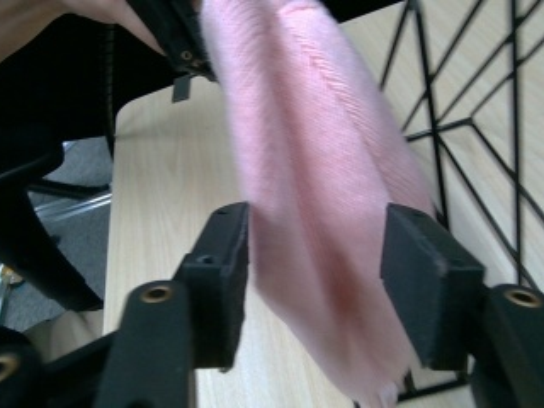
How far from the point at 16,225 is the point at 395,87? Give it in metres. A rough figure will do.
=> 0.45
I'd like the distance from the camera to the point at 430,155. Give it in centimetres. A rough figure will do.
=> 30
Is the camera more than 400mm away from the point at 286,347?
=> nope
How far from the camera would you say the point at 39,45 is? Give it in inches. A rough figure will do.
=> 39
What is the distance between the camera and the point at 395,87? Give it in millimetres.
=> 355
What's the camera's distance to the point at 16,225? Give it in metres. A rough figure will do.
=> 0.44
